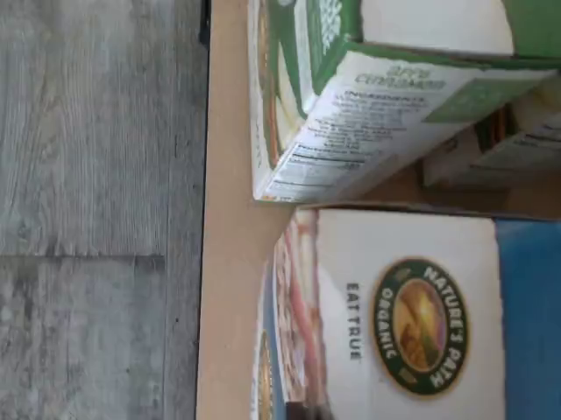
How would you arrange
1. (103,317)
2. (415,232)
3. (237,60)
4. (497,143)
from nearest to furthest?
1. (415,232)
2. (497,143)
3. (237,60)
4. (103,317)

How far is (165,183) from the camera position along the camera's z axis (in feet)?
1.315

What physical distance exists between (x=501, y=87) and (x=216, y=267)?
207 mm

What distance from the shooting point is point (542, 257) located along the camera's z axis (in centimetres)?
13.3

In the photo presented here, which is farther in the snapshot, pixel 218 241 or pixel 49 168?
pixel 49 168

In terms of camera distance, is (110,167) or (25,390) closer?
(25,390)

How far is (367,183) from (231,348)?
0.414 feet

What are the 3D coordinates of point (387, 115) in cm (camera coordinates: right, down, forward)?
(3.3, -3.4, 17.4)

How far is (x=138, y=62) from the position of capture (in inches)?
16.32

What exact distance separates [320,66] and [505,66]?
50 mm

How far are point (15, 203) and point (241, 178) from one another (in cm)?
17.5

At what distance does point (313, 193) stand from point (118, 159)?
0.579 ft

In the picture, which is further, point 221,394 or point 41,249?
point 41,249

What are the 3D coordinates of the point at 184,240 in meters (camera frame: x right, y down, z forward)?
(-0.078, 0.015, 0.396)

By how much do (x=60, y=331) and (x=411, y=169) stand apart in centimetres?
26.6

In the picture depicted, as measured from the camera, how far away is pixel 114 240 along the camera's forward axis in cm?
38.8

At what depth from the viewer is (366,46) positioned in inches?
5.19

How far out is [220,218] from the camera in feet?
1.063

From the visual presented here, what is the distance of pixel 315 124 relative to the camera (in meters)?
0.184

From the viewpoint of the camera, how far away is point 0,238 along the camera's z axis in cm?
37.7

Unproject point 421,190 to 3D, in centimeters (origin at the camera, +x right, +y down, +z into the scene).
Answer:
(8.7, -1.9, 34.6)

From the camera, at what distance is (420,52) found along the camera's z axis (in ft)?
0.443

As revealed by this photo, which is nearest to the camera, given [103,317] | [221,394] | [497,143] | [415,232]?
[415,232]
